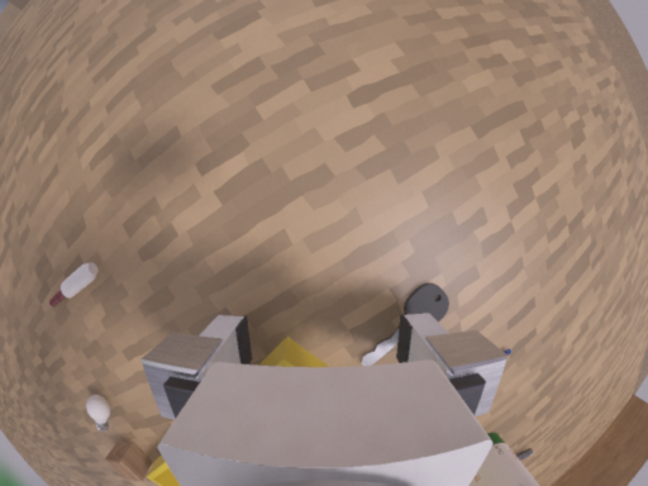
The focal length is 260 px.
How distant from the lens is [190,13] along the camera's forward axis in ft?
0.318

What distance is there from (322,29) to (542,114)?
15.0cm

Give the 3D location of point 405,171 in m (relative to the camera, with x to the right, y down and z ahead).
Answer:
(0.039, -0.034, 0.116)

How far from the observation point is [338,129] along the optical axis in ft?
0.367

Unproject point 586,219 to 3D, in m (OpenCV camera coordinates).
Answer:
(0.203, -0.018, 0.126)

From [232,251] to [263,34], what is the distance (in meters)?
0.114

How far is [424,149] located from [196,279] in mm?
129

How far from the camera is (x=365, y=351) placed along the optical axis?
0.414ft

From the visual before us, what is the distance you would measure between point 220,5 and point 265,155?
0.344 ft

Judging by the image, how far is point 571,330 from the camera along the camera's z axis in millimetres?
138

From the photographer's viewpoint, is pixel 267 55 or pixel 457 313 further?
pixel 457 313

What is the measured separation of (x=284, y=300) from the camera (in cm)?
12.1

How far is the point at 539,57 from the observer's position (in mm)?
109

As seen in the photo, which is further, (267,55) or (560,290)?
(560,290)

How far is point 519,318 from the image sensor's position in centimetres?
13.1

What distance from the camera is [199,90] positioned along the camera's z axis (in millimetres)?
105

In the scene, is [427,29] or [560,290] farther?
[560,290]
